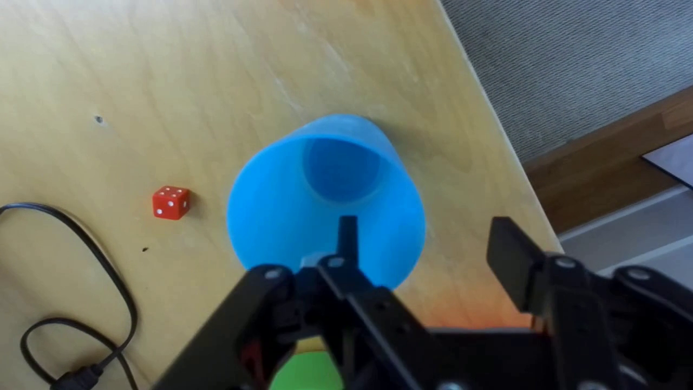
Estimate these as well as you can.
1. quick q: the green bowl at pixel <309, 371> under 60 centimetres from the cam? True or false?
true
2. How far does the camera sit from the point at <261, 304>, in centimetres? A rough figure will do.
That's 10 centimetres.
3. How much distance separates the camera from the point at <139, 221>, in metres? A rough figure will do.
The point at <139, 221> sits about 0.25 metres away.
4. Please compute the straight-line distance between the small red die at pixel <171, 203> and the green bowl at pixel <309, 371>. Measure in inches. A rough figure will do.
The distance is about 5 inches.
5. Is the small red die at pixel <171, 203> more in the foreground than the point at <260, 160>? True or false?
false
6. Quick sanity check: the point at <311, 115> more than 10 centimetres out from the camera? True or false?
true
